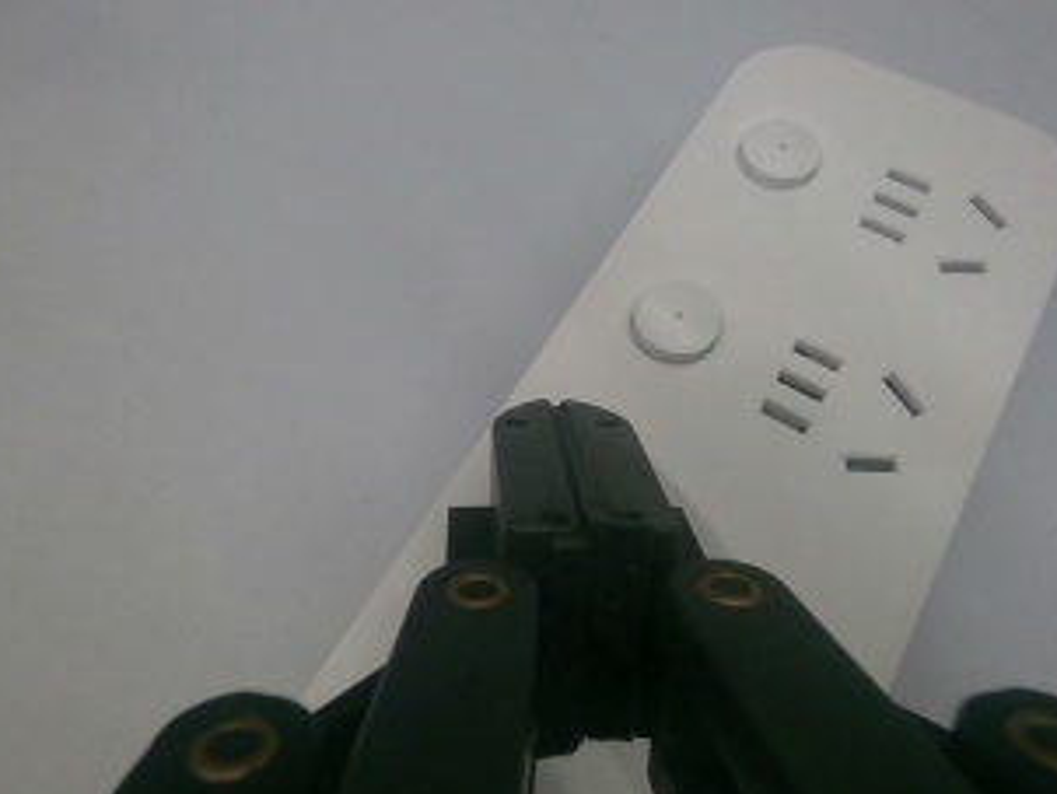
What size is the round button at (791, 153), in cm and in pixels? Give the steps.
True span ≈ 1.5 cm
Edges: (740, 153), (820, 153)
Apparent span = 820 - 740 = 80 px
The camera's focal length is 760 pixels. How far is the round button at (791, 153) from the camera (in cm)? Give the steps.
Depth = focal length * true span / apparent span = 760 * 1.5 / 80 = 14.2 cm
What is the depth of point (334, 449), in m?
0.153
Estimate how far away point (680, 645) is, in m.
0.065
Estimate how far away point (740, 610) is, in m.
0.066
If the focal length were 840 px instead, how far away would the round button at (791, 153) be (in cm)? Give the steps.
Depth = focal length * true span / apparent span = 840 * 1.5 / 80 = 15.8 cm
